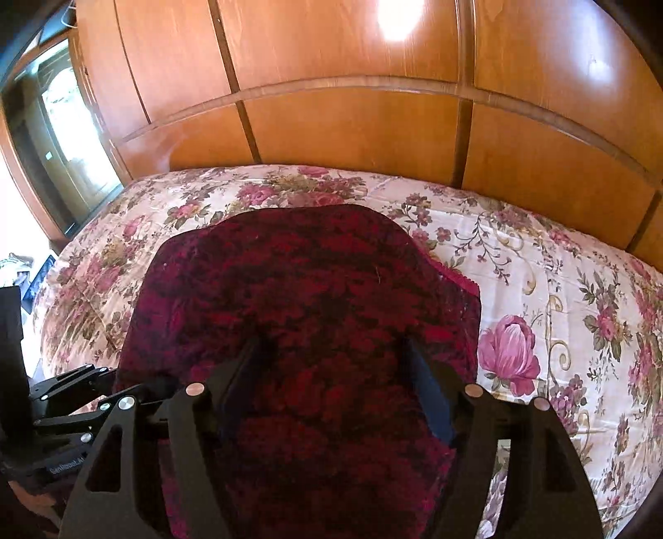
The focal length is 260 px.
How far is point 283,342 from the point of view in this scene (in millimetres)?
123

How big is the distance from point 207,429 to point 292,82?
45.0cm

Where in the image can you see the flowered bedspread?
[560,290]

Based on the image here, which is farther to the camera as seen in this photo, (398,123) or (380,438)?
(398,123)

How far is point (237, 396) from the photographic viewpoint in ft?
0.250

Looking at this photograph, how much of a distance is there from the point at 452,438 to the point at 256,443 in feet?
0.275

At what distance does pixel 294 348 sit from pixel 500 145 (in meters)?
0.362

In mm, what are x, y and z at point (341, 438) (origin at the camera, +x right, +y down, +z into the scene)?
(4, 71, 96)

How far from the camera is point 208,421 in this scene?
2.38 inches

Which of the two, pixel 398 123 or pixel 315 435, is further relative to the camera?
pixel 398 123

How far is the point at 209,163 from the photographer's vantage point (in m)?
0.539

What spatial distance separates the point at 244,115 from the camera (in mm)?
407

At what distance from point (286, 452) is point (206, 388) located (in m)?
0.053

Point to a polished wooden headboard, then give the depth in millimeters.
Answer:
[352, 125], 348 millimeters

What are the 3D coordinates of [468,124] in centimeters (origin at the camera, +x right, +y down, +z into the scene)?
(18.7, -20.8, 26.7)

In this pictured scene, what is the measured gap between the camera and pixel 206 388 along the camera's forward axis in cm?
7.0

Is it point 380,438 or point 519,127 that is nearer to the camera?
point 380,438

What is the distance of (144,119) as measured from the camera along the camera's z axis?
19.31 inches

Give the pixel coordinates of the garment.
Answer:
[298,290]

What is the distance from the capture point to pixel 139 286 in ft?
0.686
